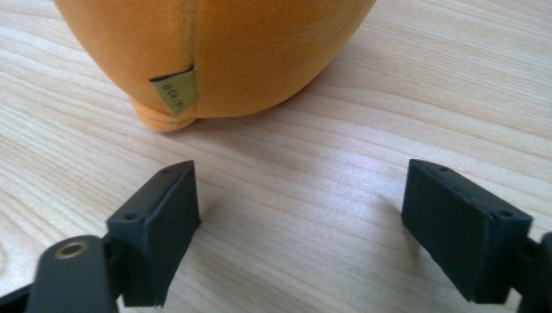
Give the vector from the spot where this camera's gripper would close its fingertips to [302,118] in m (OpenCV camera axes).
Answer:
(0.004, -0.024, 0.020)

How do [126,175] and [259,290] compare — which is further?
[126,175]

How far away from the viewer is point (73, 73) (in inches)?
5.78

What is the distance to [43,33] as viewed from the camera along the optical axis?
162 mm

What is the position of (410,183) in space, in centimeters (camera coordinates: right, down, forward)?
(4.2, 0.8, 8.7)

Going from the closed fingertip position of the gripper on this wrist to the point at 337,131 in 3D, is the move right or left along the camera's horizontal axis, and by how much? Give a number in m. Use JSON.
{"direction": "right", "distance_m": 0.019}

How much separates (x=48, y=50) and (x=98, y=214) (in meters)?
0.109

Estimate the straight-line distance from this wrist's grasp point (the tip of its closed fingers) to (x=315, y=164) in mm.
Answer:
12

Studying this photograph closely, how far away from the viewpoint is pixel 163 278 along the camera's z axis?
0.217 ft

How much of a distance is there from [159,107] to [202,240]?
0.166 feet

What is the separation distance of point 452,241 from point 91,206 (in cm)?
12.4

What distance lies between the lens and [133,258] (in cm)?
6.0

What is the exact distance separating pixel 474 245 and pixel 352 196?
0.052 metres

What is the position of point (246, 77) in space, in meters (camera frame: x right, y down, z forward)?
(-0.008, -0.023, 0.083)

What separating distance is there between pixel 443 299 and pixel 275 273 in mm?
58

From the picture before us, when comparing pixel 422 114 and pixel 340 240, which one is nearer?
pixel 340 240

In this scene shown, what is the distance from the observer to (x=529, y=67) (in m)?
0.148

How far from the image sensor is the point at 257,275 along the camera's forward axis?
0.325ft

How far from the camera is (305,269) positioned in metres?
0.100

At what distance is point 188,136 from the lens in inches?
5.03

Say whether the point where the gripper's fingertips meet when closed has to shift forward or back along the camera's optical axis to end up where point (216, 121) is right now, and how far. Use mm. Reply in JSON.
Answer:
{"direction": "forward", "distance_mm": 19}

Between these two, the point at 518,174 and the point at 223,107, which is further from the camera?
the point at 518,174

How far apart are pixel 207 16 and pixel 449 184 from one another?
2.81 inches

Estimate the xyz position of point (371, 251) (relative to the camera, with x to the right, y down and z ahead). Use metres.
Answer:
(0.035, 0.035, 0.103)

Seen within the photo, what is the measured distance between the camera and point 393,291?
0.096 m
